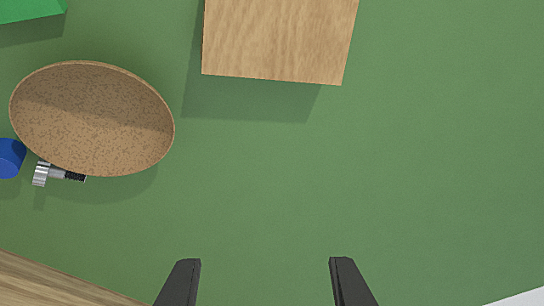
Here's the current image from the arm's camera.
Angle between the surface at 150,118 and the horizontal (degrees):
38 degrees
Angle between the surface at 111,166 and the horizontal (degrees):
57 degrees
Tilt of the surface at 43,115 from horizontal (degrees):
42 degrees
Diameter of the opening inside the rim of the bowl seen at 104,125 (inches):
5 inches
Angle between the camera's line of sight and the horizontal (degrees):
43 degrees
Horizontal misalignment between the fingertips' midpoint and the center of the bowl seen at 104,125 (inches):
6 inches
